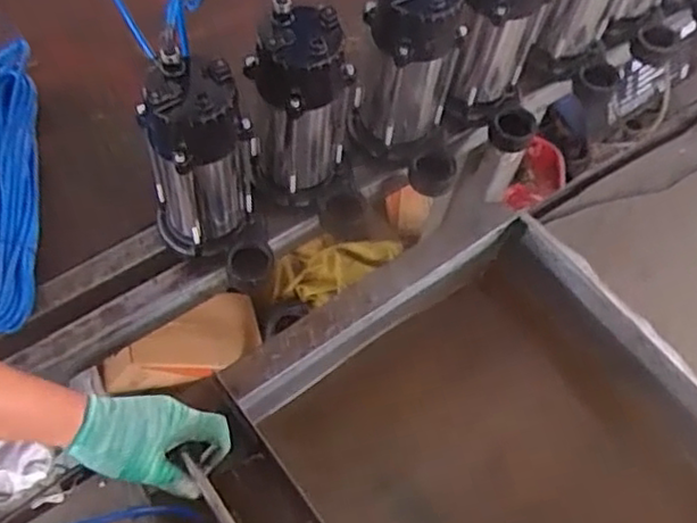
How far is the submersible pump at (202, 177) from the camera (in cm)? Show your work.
Opposite edges: (190, 56), (234, 281)
True size ≈ 24.3 cm
Apparent size = √((234 − 190)² + (281 − 56)²) = 229 px
Focal length ≈ 720 px
Depth = focal length × true size / apparent size = 720 × 24.3 / 229 = 76.4 cm
